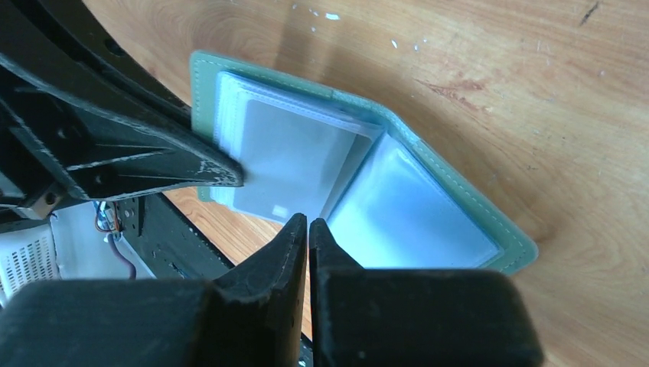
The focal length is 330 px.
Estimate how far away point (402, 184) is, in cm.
13.1
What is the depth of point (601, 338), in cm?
12.9
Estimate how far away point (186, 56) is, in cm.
25.0
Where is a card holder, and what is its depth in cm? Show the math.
Position in the image: (339, 164)
Opposite edges: (193, 111), (536, 253)
Apparent size = √((536 - 193)² + (253 - 111)²) = 371 px
Actual size ≈ 15.2 cm
Distance = focal length · actual size / apparent size = 330 · 15.2 / 371 = 13.5 cm
